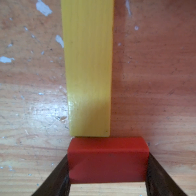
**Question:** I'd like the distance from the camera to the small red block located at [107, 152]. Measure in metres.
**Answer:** Approx. 0.078 metres

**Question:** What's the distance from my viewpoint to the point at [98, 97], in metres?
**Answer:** Approx. 0.072 metres

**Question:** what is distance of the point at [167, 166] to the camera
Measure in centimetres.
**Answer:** Approx. 9.8 centimetres

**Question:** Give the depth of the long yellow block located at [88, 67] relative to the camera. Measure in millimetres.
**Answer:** Approx. 68 millimetres

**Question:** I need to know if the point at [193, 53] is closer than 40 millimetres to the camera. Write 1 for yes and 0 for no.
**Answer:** 0

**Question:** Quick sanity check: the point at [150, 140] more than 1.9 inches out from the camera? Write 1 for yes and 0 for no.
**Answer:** 1

